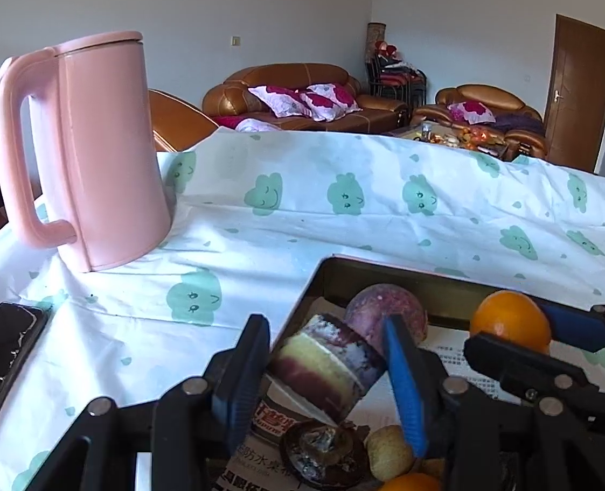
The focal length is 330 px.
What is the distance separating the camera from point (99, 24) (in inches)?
59.16

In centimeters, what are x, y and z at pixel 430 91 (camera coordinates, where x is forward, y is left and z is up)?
(390.1, -171.4, 210.4)

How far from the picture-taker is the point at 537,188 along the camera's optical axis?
37.5 centimetres

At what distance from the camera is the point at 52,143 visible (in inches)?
8.24

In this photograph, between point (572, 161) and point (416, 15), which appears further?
point (416, 15)

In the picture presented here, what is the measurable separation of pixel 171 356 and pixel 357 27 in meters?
4.724

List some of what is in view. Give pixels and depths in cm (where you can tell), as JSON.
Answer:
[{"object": "small yellowish fruit", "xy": [389, 452], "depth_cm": 12.4}, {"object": "pink kettle", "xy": [92, 152], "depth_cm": 23.6}, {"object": "metal tray", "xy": [378, 273], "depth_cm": 21.5}, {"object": "tablecloth", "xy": [335, 206], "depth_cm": 38.0}, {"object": "round purple fruit", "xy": [384, 308]}, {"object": "dark halved fruit", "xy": [324, 456], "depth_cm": 12.4}]

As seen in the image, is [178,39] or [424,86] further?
[424,86]

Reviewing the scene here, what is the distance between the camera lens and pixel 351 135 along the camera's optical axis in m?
0.421

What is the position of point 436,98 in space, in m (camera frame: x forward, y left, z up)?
(3.583, -1.647, 1.841)

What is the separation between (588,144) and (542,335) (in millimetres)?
4645

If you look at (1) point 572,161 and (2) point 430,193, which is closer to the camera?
(2) point 430,193

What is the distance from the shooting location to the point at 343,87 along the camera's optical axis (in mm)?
3240

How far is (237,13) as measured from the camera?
2.339m

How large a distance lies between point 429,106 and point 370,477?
3837 millimetres

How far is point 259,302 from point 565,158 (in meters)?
4.606

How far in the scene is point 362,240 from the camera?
0.323 m

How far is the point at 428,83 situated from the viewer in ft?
12.631
